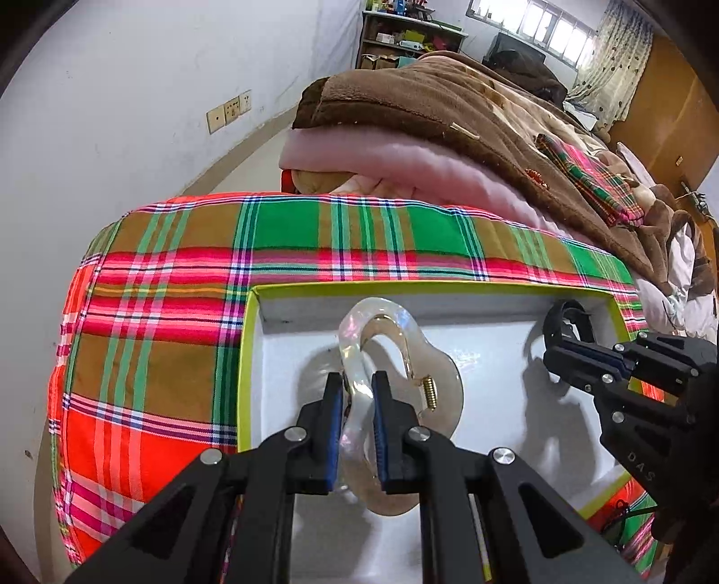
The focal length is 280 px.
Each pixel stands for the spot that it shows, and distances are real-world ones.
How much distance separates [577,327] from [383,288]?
0.16 m

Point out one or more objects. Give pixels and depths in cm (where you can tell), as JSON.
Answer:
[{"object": "clear hair clip", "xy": [396, 342]}, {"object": "plaid bedcover", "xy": [157, 315], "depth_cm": 13.7}]

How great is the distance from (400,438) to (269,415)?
7.6 centimetres

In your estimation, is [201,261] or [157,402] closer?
[157,402]

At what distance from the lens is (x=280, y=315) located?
0.457ft

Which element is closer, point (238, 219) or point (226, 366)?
point (226, 366)

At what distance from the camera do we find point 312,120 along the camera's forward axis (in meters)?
0.29

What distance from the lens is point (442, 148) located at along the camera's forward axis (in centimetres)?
28.2

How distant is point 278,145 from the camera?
1.07 m

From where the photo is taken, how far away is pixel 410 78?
0.32m

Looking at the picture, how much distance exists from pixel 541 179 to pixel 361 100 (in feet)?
1.03

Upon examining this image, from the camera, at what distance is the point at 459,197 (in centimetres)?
30.7

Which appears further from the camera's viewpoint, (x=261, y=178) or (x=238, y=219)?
(x=261, y=178)

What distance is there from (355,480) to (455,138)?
0.35 meters

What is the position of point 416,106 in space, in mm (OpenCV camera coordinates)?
(78, -258, 277)

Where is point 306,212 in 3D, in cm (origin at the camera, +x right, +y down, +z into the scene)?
(-3.4, -6.7, 18.3)

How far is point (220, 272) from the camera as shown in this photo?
0.515ft

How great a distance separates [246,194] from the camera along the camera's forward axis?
190mm
